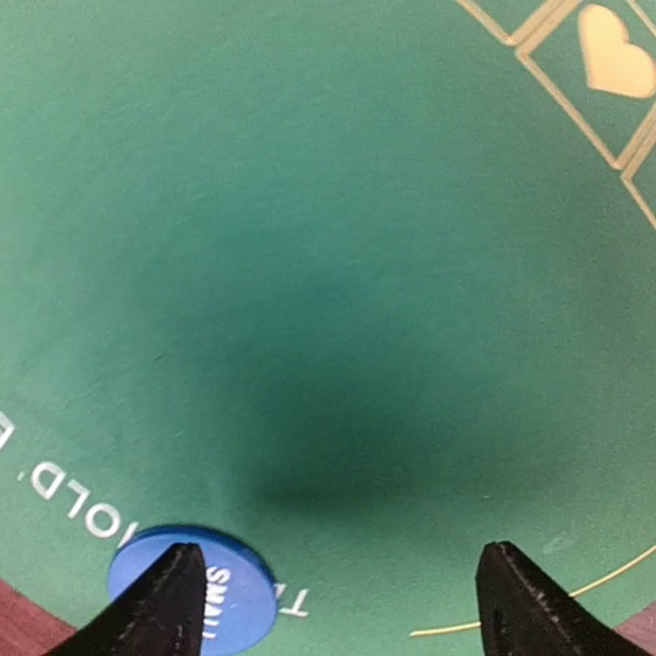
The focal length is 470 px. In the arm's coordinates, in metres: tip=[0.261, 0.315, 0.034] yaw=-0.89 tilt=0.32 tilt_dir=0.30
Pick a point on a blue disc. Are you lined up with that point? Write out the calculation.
Blue disc: pixel (241, 586)
Spot straight below the gripper: (331, 525)
Offset right in the picture: about -0.026 m
Offset up in the picture: about -0.018 m
Picture right, in the arm's axes = (cos(yaw), sin(yaw)) = (cos(-0.89), sin(-0.89)) = (0.629, -0.777)
Picture up, in the arm's axes = (-sin(yaw), cos(yaw)) = (0.777, 0.629)
Move = offset right * picture right + offset up * picture up = -0.026 * (0.629, -0.777) + (-0.018) * (0.777, 0.629) = (-0.030, 0.009) m
Goal = tip + move = (0.261, 0.315) + (-0.030, 0.009) = (0.231, 0.324) m
Length of the move = sqrt((-0.030)^2 + 0.009^2) = 0.031 m
Lined up (within 0.02 m)? 0.031 >= 0.02, so no
